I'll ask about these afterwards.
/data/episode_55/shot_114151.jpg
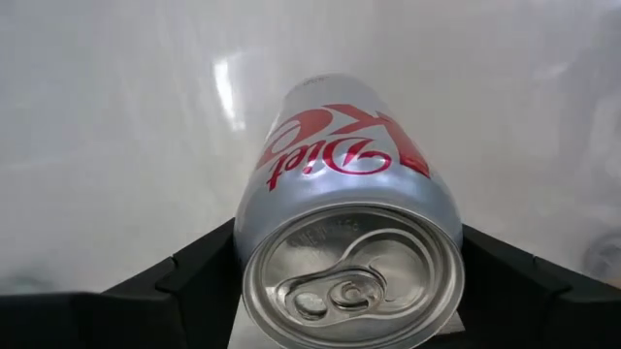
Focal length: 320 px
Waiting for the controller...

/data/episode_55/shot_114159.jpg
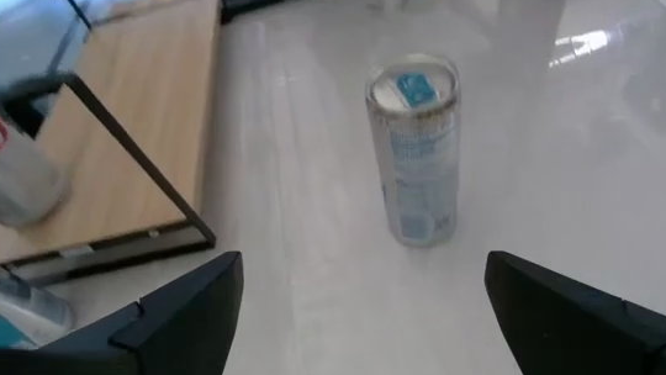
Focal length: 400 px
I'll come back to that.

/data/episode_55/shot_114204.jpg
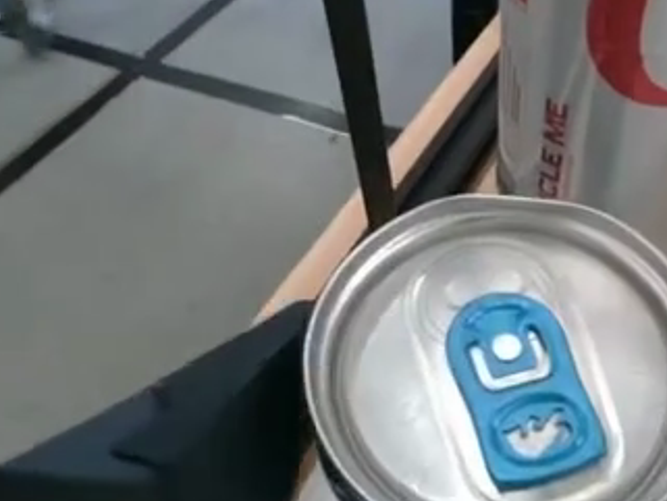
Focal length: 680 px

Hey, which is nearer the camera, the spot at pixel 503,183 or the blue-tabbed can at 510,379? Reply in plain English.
Of the two, the spot at pixel 503,183 and the blue-tabbed can at 510,379, the one nearest the camera is the blue-tabbed can at 510,379.
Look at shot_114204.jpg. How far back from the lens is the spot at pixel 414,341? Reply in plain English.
The scene depth at the spot at pixel 414,341 is 8.5 centimeters.
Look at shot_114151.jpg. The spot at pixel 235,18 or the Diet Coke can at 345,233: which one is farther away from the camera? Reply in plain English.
Depth comparison of the spot at pixel 235,18 and the Diet Coke can at 345,233: the farther is the spot at pixel 235,18.
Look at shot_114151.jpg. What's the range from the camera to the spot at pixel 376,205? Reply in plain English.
The spot at pixel 376,205 is at a depth of 7.7 centimeters.
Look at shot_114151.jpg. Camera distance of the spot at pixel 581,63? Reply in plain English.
The spot at pixel 581,63 has a depth from the camera of 24.7 centimeters.
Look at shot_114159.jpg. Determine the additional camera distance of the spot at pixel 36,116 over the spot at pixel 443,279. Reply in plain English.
The offset in depth of the spot at pixel 36,116 relative to the spot at pixel 443,279 is 23.2 centimeters.
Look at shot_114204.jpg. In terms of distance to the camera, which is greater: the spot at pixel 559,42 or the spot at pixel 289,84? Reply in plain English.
Of the spot at pixel 559,42 and the spot at pixel 289,84, the camera is farther from the spot at pixel 289,84.
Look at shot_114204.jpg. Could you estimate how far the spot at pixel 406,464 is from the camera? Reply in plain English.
The z-distance from the camera to the spot at pixel 406,464 is 7.8 centimeters.
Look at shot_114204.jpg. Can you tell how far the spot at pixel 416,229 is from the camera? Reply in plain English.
The spot at pixel 416,229 lies at roughly 9.1 centimeters from the camera.
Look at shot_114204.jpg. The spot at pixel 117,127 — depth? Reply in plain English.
The distance from the camera to the spot at pixel 117,127 is 168.9 centimeters.
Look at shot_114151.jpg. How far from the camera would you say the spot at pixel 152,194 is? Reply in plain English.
The camera sees the spot at pixel 152,194 at a depth of 26.9 centimeters.
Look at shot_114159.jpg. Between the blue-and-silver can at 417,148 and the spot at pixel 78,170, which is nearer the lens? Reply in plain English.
Measured from the camera, the closer of the spot at pixel 78,170 and the blue-and-silver can at 417,148 is the blue-and-silver can at 417,148.
